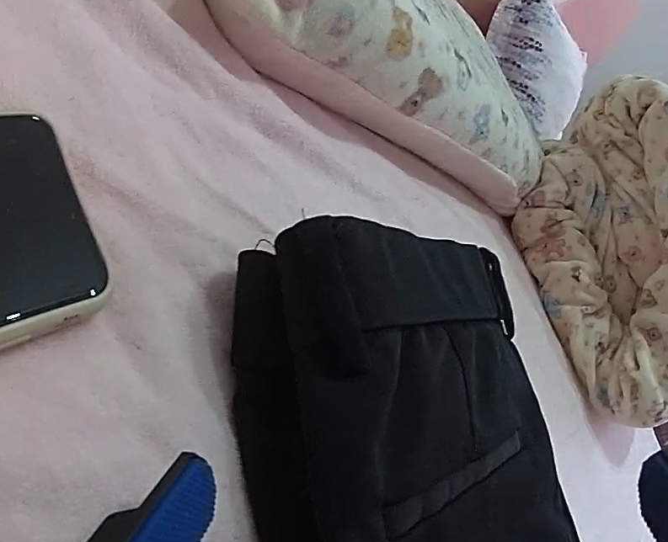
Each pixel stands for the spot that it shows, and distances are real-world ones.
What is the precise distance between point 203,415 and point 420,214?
32.0 centimetres

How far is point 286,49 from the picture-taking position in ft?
0.914

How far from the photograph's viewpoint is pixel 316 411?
155 mm

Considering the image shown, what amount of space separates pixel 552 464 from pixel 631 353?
0.422m

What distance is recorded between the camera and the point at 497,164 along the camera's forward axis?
1.809 ft

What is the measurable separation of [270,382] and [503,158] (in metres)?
0.463

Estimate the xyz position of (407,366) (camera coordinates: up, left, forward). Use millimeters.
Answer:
(-34, -26, 180)

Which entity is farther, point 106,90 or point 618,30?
point 618,30

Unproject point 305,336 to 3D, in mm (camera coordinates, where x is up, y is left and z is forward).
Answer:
(-21, 9, 168)

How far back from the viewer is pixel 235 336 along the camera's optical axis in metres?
0.180

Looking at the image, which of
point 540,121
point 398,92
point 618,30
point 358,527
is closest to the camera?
point 358,527

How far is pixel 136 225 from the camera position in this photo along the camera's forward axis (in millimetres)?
172

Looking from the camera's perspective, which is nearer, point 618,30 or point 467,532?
point 467,532

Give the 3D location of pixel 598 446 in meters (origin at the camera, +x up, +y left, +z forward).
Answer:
(-0.224, -0.332, 0.570)

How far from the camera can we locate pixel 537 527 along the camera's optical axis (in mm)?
233

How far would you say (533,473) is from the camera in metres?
0.245

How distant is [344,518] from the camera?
0.139 meters

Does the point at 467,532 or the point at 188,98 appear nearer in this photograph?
the point at 467,532

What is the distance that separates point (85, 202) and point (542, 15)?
3.239 feet

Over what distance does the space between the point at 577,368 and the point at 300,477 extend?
58.7 cm

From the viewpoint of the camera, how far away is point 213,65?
255mm

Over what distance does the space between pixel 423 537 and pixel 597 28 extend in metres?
1.381

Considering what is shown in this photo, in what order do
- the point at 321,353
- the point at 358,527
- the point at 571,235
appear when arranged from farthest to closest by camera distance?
the point at 571,235 > the point at 321,353 > the point at 358,527
